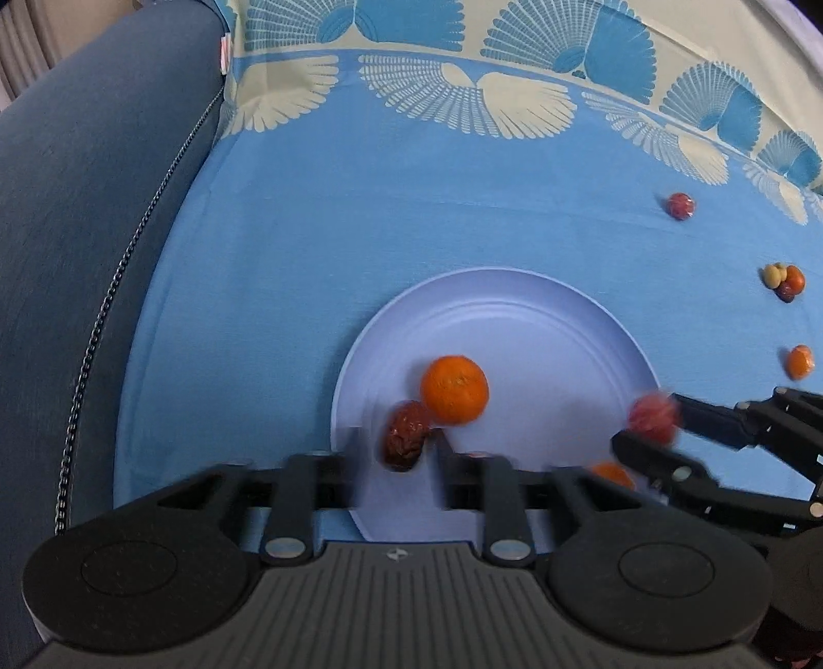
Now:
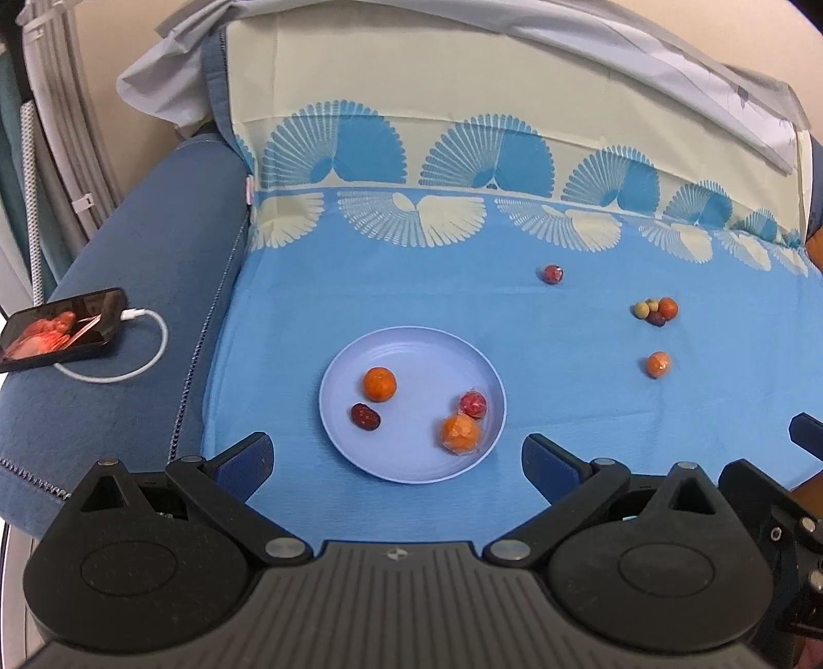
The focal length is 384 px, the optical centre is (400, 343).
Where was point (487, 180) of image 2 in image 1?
[574, 66]
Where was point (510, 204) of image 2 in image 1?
[600, 102]
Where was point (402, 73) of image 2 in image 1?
out of view
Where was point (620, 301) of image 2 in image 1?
[746, 259]
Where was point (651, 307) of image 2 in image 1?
[781, 276]
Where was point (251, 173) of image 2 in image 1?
[229, 30]
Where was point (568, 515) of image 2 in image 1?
on the gripper
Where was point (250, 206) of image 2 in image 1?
[225, 76]
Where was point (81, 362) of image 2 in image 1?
out of view
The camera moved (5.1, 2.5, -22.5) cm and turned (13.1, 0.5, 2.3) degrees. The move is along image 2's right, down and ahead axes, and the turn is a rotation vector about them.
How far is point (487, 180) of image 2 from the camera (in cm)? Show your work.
Same point in image 1: (574, 66)
Lens distortion: too large to triangulate
Estimated depth ≈ 68.5 cm
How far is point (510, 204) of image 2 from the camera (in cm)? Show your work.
Same point in image 1: (600, 102)
Lens distortion: too large to triangulate
Estimated depth ≈ 69.7 cm
